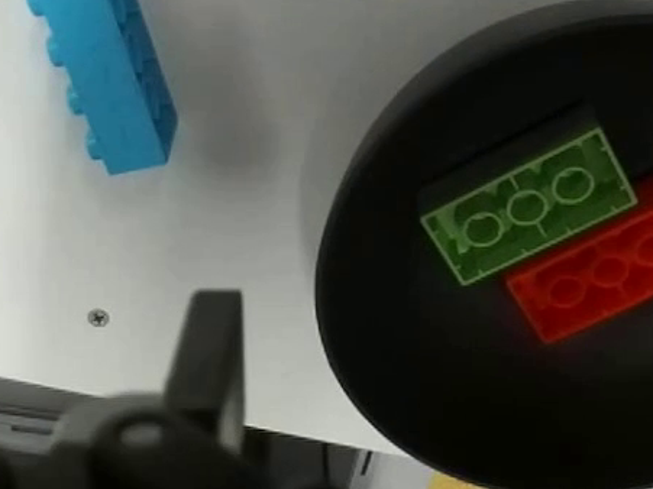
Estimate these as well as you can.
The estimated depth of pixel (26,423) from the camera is 1.149 m.
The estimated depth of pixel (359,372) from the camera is 0.335 m.
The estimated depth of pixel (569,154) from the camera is 0.336 m.
